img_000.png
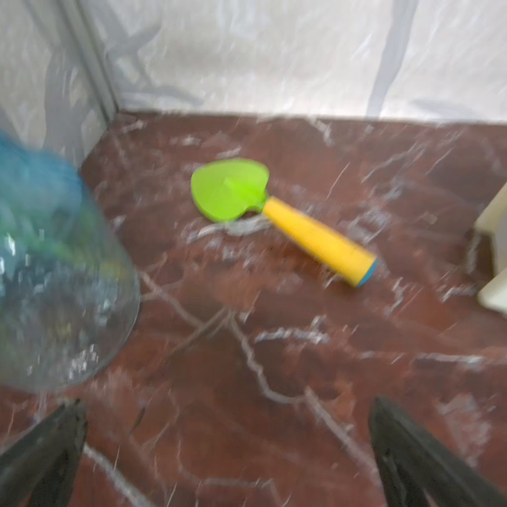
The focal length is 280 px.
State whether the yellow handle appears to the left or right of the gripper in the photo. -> right
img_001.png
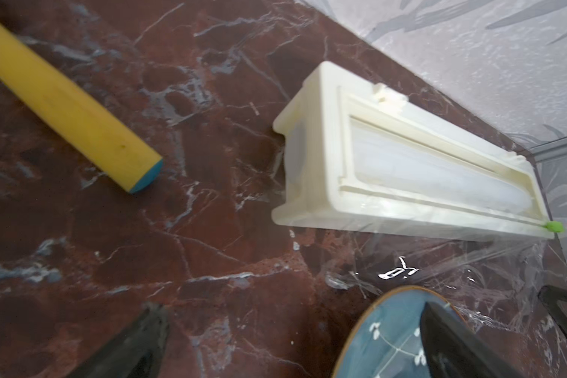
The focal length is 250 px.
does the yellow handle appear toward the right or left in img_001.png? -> left
